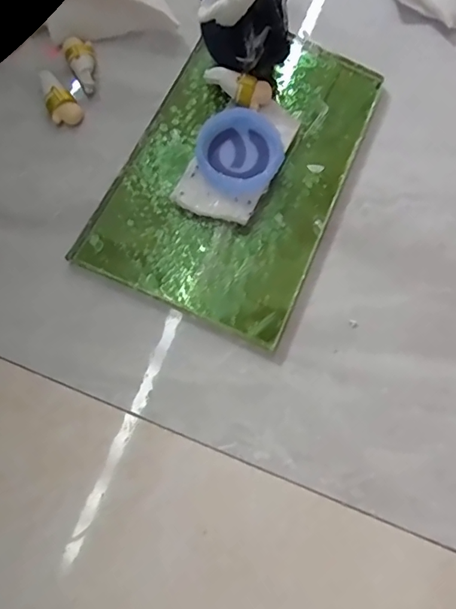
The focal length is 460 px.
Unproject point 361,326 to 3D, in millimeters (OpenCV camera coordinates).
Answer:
(41, 7, 142)

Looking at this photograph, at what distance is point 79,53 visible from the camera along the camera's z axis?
15.5 cm

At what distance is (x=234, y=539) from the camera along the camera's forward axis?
0.129 m

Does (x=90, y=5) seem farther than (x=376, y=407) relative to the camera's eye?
Yes

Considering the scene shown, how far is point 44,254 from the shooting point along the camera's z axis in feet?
0.477

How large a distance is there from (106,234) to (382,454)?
10.5 cm

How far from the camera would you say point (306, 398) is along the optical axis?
0.137m

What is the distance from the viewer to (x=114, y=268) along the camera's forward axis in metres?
0.140

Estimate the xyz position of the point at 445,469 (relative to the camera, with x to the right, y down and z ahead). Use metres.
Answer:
(0.063, 0.048, 0.133)

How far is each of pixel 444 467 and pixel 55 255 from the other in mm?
133

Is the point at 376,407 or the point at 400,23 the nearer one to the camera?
the point at 376,407

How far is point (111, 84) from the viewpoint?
16.0 centimetres

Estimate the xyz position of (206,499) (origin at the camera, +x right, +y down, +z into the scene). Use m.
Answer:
(-0.006, 0.055, 0.130)

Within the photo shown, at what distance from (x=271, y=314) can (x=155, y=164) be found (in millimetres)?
60

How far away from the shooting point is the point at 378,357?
0.140m

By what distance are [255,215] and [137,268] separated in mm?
40

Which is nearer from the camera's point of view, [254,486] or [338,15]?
[254,486]

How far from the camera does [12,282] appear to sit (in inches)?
5.69

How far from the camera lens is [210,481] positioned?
0.430ft

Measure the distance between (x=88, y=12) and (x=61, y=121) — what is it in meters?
0.042

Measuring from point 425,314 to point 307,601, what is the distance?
89mm
